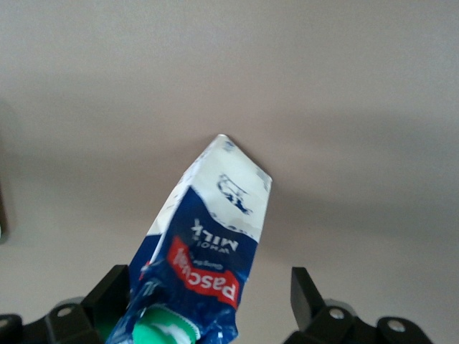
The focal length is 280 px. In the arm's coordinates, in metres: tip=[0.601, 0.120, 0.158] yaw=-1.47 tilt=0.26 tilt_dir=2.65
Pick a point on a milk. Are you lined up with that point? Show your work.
Milk: at (208, 244)
Going straight down, the gripper lands at: (212, 274)
Gap right in the image: about -0.002 m
Gap up in the image: about 0.018 m
Image right, in the arm's axes = (cos(yaw), sin(yaw)) = (cos(-1.47), sin(-1.47)) = (0.101, -0.995)
Image up, in the arm's axes = (-sin(yaw), cos(yaw)) = (0.995, 0.101)
Move = gap right * image right + gap up * image up = -0.002 * (0.101, -0.995) + 0.018 * (0.995, 0.101) = (0.018, 0.004) m
New position = tip + move = (0.601, 0.120) + (0.018, 0.004) = (0.619, 0.124) m
Distance to move = sqrt(0.018^2 + 0.004^2) = 0.018 m
Lined up (within 0.02 m)? 0.018 < 0.02, so yes
